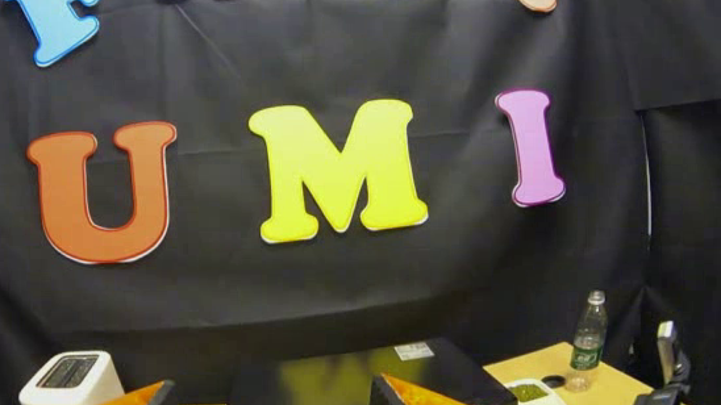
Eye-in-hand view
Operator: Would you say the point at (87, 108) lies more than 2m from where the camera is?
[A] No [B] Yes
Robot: A
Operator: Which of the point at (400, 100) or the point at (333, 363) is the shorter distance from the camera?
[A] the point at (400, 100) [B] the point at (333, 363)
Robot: B
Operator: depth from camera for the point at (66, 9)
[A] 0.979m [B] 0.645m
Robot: B
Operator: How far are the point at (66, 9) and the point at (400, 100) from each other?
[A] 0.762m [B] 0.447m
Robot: A
